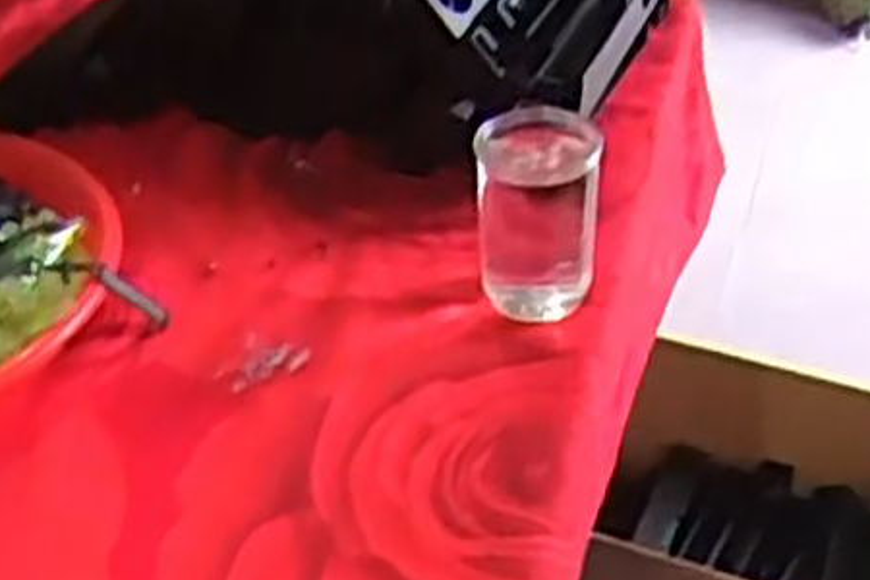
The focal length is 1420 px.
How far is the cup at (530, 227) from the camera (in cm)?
63.8
